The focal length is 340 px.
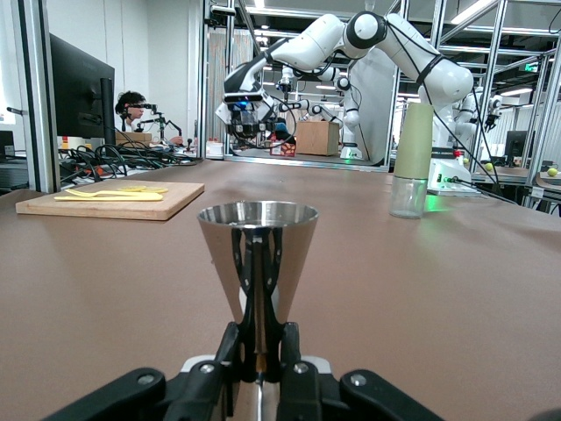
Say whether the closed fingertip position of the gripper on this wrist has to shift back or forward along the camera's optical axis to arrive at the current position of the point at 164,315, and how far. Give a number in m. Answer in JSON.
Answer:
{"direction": "forward", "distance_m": 0.106}

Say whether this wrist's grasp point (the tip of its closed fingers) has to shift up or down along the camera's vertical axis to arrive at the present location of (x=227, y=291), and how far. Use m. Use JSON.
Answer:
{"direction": "up", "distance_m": 0.033}

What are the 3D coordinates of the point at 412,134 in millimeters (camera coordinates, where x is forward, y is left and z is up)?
(681, -260, 160)

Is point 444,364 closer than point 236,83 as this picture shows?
Yes

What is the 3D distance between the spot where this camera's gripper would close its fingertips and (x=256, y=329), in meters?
0.042

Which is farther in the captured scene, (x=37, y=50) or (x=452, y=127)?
(x=452, y=127)

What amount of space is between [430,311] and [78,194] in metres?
0.601

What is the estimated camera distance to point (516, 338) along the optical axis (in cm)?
27.0

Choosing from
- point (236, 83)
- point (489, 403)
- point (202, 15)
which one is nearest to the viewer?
point (489, 403)

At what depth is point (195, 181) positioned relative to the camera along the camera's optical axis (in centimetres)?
102.9

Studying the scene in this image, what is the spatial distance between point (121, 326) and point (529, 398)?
273 mm

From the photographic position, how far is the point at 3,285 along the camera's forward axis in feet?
0.991

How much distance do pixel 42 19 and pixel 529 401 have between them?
856 millimetres

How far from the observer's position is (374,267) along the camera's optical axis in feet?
1.352

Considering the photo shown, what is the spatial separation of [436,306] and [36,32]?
771 millimetres

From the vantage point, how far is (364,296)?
0.329m

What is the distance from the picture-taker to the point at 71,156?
41.43 inches

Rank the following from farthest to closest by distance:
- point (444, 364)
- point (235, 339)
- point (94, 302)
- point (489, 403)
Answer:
point (94, 302) > point (444, 364) > point (489, 403) > point (235, 339)

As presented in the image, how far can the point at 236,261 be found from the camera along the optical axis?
116 mm

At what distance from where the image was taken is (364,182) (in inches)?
51.10

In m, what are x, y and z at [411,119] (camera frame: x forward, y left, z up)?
(0.681, -0.258, 0.190)

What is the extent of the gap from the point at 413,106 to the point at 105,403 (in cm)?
71.2

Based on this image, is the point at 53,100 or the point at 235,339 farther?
the point at 53,100

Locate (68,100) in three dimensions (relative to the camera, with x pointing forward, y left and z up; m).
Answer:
(1.182, 0.753, 0.400)

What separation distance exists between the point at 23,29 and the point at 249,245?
743 mm

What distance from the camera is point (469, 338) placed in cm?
26.4

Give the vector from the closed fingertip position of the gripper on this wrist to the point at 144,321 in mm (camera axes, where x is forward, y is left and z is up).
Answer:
(96, 97, -20)
